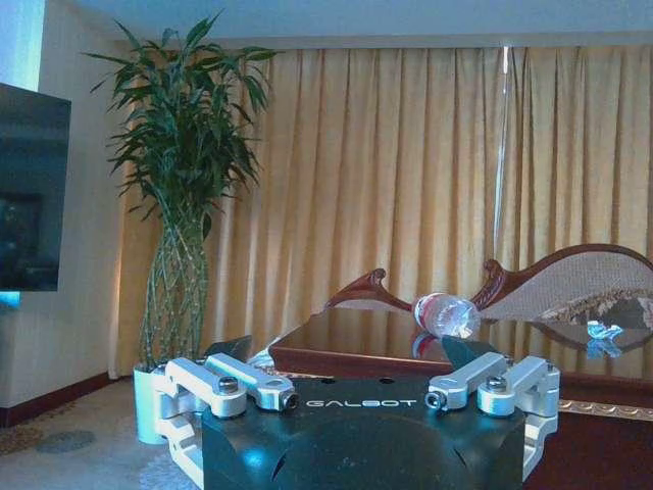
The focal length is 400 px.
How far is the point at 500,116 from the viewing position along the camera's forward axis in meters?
2.515

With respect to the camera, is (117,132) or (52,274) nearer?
(52,274)

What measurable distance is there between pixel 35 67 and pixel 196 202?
3.682 feet

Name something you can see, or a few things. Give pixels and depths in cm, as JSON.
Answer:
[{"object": "bottle", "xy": [446, 313], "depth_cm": 54.4}]

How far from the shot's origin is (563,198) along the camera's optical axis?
2.473 meters

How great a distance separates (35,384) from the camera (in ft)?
7.037

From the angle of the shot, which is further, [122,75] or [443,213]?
[443,213]

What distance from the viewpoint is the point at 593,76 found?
2488 mm

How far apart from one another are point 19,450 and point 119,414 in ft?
1.547

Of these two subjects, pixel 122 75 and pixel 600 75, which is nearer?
pixel 122 75

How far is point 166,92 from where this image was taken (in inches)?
80.71

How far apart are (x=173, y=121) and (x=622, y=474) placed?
2.007 metres

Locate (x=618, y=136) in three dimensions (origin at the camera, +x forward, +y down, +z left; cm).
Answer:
(244.8, -69.9, -177.7)

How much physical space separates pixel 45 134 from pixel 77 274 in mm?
876

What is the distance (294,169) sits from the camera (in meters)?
2.654

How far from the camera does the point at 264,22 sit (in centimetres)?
236.1

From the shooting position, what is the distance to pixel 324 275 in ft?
8.547

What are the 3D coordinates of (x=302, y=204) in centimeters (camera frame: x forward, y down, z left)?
(263.9, -29.8, 17.6)
